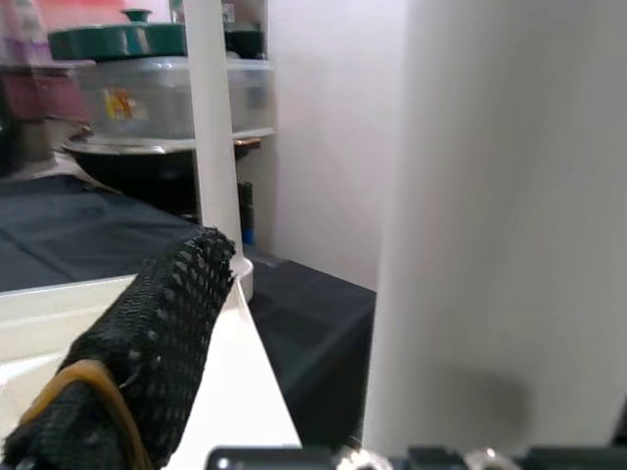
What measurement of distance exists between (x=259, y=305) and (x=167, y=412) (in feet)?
1.191

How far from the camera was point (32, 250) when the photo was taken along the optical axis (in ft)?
1.819

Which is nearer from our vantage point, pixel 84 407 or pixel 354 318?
pixel 84 407

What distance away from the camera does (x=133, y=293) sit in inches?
2.69

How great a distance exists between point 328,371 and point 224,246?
25.5cm

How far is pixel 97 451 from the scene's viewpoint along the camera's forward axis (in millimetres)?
56

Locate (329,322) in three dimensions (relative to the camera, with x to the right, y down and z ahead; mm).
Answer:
(16, 92, 394)

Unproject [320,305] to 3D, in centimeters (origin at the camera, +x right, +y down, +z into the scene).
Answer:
(0.8, 8.1, 42.2)

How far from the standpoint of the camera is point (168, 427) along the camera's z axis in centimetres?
6.6

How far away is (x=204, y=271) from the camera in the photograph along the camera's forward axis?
0.275 feet

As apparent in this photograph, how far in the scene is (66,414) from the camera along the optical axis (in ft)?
0.177

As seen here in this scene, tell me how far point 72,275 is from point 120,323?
0.500 metres

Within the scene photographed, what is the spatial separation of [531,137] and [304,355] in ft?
0.945

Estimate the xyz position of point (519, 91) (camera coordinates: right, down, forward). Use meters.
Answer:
(0.047, -0.031, 0.091)

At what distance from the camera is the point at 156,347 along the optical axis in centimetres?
6.2

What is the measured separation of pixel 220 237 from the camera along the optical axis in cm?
9.7

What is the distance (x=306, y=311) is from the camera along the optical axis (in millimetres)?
411

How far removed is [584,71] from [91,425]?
0.375 feet
